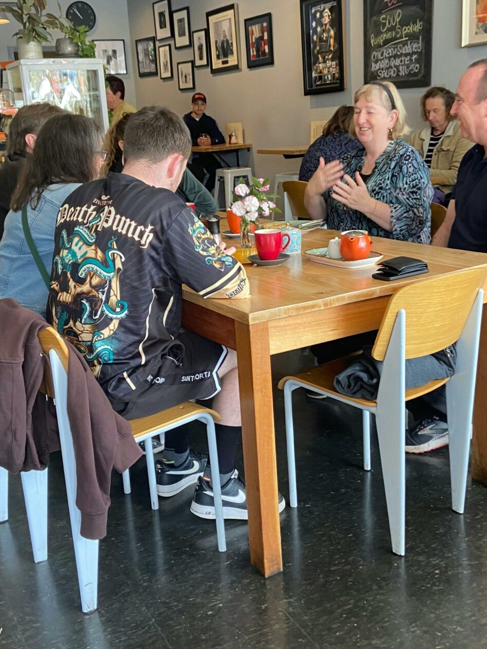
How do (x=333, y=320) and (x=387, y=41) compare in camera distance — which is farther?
(x=387, y=41)

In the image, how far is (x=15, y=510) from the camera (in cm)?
251

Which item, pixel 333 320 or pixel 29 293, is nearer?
pixel 333 320

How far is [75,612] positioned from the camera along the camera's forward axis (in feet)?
6.40

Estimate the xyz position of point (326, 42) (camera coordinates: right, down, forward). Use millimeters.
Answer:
(729, -2491, 6353)

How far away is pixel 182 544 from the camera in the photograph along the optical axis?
223cm

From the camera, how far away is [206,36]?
7989 mm

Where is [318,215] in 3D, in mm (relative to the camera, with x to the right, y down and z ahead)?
(324, -473, 3131)

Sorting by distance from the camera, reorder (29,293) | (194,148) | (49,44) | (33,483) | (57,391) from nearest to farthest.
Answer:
(57,391)
(33,483)
(29,293)
(49,44)
(194,148)

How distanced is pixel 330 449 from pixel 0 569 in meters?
1.25

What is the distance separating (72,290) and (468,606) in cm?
132

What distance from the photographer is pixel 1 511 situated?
95.3 inches

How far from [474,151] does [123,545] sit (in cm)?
188

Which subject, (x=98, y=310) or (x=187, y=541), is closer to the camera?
(x=98, y=310)

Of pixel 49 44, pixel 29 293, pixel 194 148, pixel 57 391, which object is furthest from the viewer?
pixel 194 148

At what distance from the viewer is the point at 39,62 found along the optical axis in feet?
16.5

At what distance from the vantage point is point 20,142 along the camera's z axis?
295cm

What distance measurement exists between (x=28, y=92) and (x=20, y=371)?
12.6 feet

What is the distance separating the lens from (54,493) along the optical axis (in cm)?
261

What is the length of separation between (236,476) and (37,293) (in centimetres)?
93

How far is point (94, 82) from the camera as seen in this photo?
209 inches

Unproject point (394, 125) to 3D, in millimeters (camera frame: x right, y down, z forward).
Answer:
(610, -806, 2921)

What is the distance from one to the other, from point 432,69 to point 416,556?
4.27m
